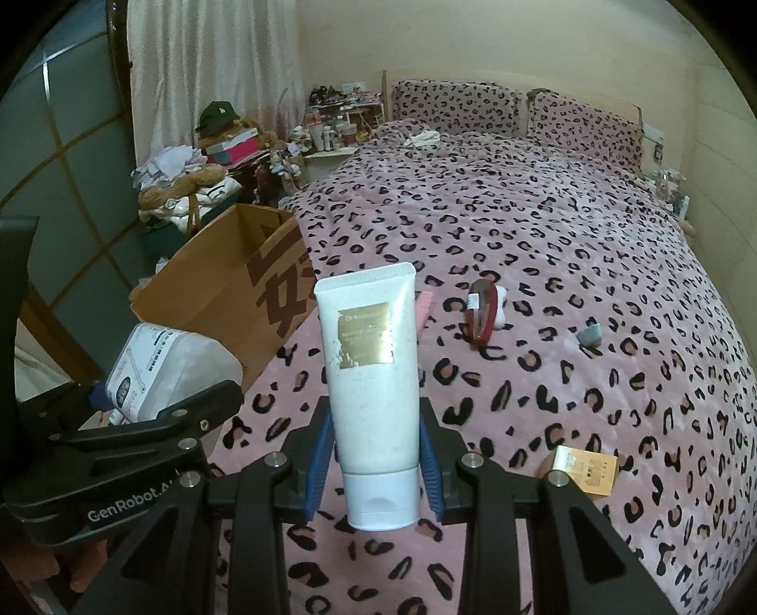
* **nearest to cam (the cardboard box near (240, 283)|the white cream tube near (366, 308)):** the white cream tube
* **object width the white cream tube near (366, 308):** 3.3 cm
